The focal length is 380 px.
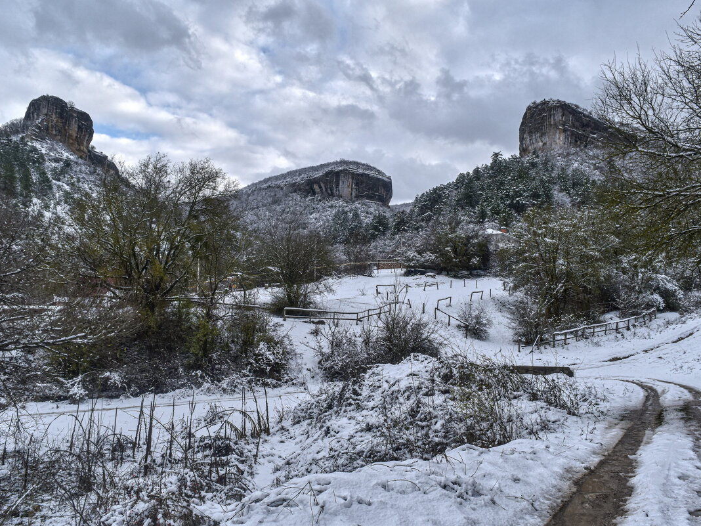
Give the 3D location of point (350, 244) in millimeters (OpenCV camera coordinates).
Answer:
(-31, -2656, 54729)

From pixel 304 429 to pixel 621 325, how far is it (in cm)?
2241

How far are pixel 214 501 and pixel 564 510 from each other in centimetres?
336

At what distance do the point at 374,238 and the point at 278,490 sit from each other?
67.8 meters

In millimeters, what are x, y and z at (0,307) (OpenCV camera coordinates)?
(-8171, 1041, 8495)

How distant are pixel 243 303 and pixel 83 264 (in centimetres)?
679

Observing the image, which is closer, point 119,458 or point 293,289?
point 119,458

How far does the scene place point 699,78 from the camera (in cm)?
546

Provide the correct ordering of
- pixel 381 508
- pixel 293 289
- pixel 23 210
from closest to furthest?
pixel 381 508, pixel 23 210, pixel 293 289

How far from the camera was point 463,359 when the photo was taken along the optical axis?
7.44 meters

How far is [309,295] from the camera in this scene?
24.7m

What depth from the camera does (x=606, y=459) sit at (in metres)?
3.81

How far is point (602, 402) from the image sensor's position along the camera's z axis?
6576mm

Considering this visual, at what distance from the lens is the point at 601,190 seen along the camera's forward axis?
7.15 m

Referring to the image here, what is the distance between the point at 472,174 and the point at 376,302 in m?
49.3

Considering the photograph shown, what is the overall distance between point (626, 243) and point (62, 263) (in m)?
17.9

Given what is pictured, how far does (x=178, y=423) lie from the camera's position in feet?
29.3

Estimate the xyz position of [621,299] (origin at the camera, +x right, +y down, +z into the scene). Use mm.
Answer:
(17290, 2313, 24907)

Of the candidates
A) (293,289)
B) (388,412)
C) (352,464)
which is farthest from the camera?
(293,289)

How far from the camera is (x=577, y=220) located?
24.0 meters

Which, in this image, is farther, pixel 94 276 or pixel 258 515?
pixel 94 276

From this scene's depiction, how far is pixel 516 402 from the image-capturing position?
6.09 metres

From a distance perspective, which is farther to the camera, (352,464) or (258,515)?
(352,464)
